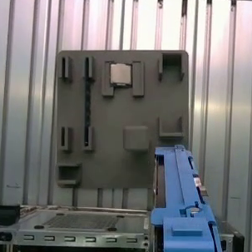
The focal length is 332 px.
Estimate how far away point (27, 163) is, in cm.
52.8
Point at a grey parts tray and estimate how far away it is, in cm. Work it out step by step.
Location: (123, 115)
Endpoints: (121, 51), (121, 187)
Size in the image = 187 - 51 = 136 px
True size ≈ 21.6 cm
Distance from the camera = focal length * true size / size in the image = 332 * 21.6 / 136 = 52.7 cm
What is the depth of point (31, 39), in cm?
53.4
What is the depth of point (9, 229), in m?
0.35
